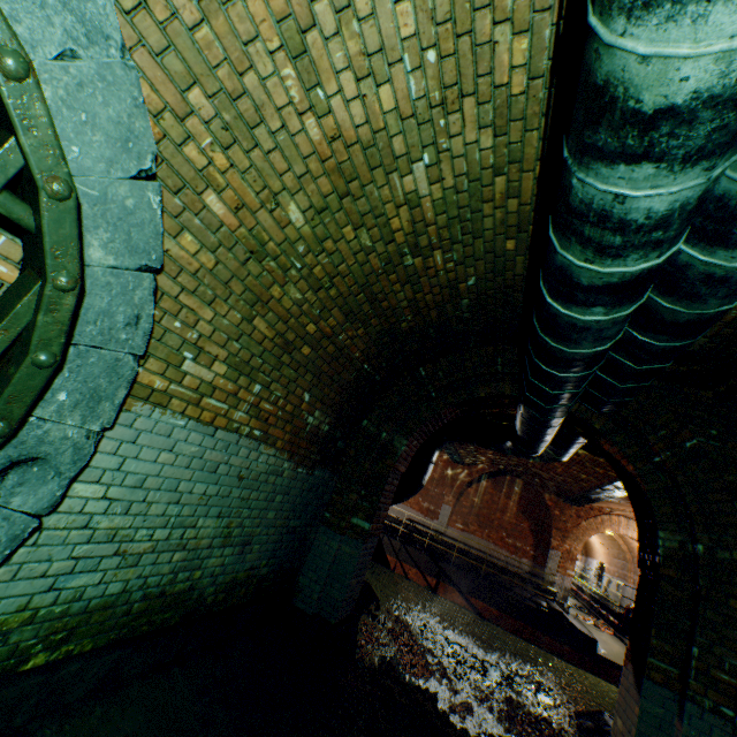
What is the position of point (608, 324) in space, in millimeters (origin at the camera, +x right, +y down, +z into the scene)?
(1551, -286, 2381)

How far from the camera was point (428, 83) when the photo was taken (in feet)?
7.00

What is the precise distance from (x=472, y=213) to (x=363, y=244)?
934mm

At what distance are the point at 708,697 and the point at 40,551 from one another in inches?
218

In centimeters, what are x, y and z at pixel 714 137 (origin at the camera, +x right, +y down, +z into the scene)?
(116, -77, 124)

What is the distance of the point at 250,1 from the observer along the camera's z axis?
1.66m

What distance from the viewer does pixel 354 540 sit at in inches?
198

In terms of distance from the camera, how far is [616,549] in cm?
2297

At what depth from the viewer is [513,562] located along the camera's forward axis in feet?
55.6

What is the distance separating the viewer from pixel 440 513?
1848 cm

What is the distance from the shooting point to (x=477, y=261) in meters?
3.59

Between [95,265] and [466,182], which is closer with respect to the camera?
[95,265]

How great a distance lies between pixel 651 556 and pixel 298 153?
17.6 feet

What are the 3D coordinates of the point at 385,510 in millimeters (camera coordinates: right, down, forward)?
(250, 2130, 5520)

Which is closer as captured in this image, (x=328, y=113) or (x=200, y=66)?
(x=200, y=66)

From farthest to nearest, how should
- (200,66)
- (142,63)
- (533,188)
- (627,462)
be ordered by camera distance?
(627,462), (533,188), (200,66), (142,63)

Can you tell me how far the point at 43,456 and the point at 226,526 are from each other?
80.7 inches

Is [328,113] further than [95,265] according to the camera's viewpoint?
Yes

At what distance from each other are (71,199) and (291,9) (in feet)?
4.50

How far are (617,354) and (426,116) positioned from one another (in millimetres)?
2617

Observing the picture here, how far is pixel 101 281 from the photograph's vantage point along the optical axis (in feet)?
5.57

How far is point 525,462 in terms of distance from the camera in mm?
13680

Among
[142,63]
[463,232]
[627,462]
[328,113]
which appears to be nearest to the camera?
[142,63]
